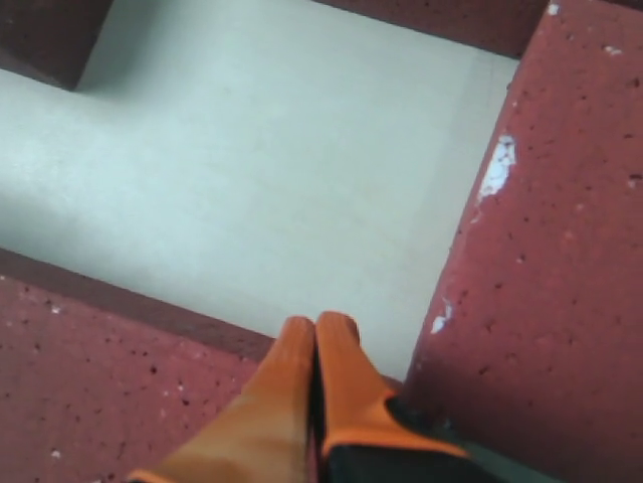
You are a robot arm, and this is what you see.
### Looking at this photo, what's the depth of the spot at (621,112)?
12.7 centimeters

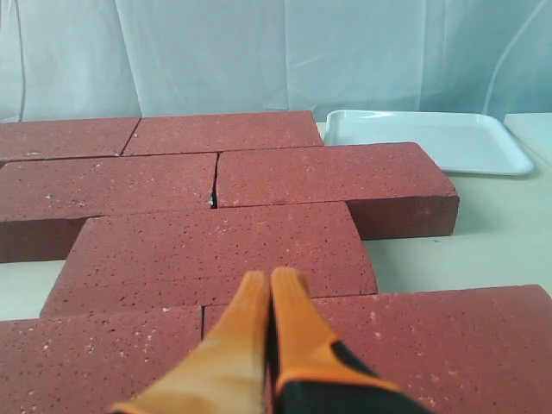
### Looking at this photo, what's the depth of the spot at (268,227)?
36.8 centimeters

